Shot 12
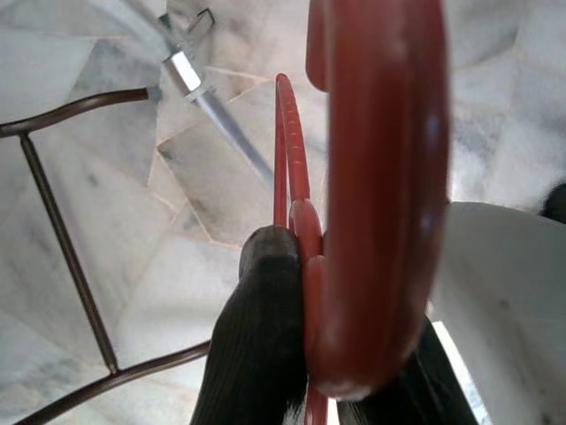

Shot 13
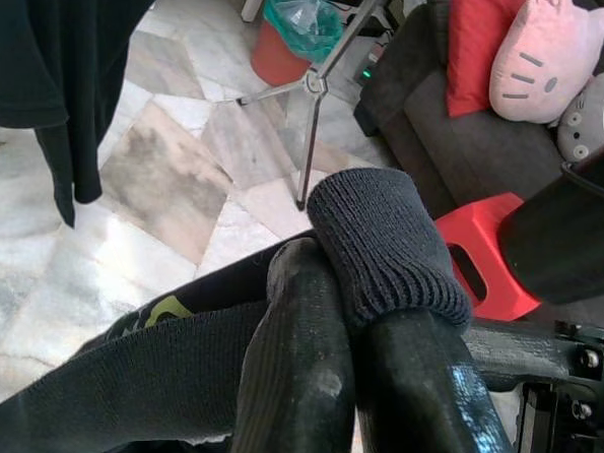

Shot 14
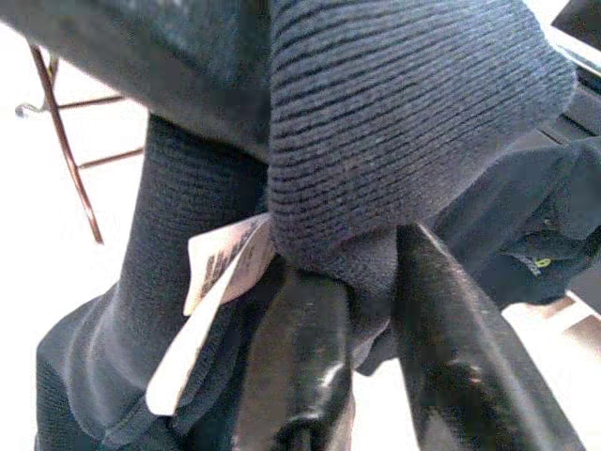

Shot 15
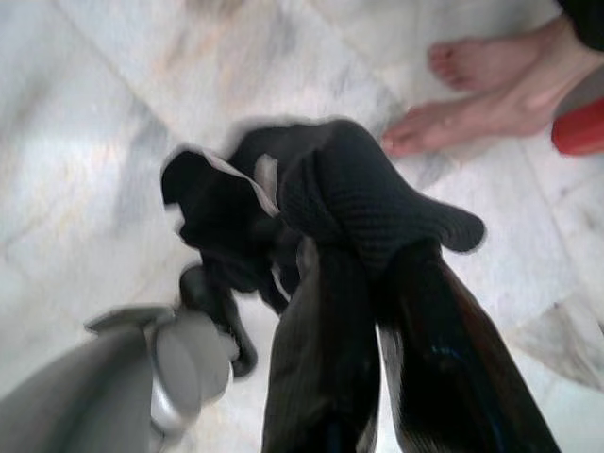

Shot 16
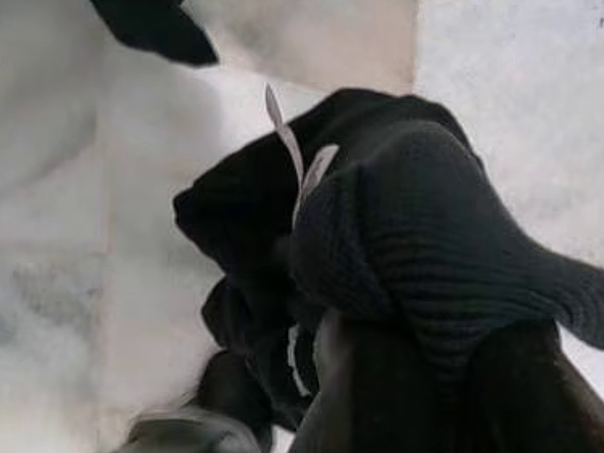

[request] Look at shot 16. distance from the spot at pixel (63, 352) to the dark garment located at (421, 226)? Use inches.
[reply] 24.3 in.
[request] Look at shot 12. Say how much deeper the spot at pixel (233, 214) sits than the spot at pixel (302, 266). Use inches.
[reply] 23.0 in.
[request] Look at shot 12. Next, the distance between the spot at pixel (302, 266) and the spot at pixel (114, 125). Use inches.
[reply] 28.3 in.
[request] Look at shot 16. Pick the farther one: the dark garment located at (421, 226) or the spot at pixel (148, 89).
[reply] The spot at pixel (148, 89).
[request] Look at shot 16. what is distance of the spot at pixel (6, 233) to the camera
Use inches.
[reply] 25.5 in.
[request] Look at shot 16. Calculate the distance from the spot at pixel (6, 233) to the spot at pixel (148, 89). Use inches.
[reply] 7.8 in.
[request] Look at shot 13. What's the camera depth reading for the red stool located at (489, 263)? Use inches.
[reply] 36.2 in.
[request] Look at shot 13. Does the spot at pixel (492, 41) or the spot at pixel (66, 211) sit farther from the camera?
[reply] The spot at pixel (492, 41).
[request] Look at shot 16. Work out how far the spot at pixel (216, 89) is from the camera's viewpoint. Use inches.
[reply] 26.7 in.
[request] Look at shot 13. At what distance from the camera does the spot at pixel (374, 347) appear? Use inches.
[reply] 2.4 in.
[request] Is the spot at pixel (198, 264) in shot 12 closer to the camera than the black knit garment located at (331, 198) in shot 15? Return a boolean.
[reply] False
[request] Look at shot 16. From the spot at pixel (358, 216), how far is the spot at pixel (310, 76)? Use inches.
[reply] 24.5 in.
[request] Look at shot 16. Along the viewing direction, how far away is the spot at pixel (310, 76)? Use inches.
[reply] 27.0 in.
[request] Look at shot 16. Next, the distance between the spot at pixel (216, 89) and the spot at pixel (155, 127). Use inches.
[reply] 2.8 in.
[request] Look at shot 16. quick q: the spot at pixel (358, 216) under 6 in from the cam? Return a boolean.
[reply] True
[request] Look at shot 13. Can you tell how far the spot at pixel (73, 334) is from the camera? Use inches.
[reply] 32.7 in.
